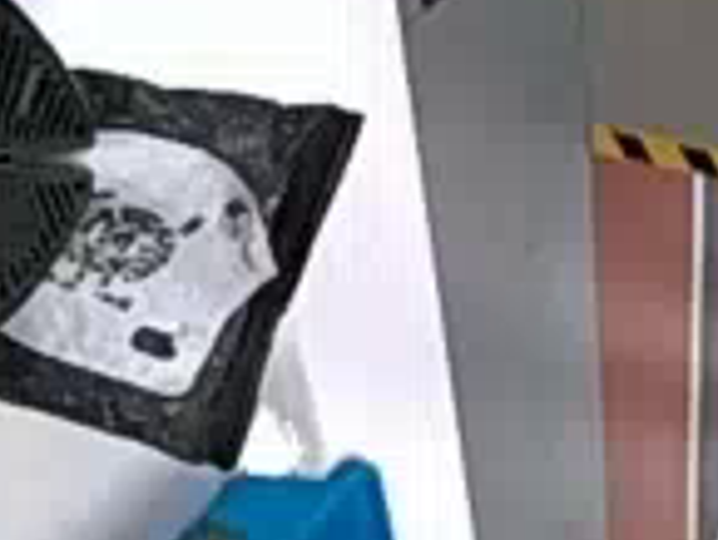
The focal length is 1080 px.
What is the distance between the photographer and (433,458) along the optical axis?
2.594 feet

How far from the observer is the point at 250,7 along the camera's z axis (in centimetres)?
51.4

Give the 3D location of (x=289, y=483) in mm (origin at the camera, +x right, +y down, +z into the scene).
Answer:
(-34, 108, 567)

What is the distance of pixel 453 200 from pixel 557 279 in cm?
68.2

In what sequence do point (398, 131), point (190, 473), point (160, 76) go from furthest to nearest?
point (398, 131), point (190, 473), point (160, 76)

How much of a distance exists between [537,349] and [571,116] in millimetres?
636

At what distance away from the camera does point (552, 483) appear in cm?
320.9

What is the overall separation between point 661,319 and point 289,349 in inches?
128.33

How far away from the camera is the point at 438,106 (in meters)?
2.162

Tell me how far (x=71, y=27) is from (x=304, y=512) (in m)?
0.258

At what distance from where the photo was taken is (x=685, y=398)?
4.157 meters

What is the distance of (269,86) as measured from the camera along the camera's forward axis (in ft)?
1.774

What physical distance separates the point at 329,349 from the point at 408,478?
0.539 feet

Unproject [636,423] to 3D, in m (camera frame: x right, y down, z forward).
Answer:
(0.968, 0.529, 3.732)

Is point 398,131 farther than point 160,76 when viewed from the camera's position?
Yes

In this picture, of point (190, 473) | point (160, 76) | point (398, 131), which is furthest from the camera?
point (398, 131)

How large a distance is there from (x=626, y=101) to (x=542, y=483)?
1150 millimetres

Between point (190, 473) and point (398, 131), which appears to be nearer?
point (190, 473)

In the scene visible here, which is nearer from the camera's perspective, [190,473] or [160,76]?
[160,76]

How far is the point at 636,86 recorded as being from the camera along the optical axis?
261.9 cm

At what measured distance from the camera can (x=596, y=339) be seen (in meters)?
3.219

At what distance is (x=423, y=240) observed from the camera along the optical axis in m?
0.705

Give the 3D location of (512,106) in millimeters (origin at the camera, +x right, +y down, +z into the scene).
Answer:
(356, -376, 2423)
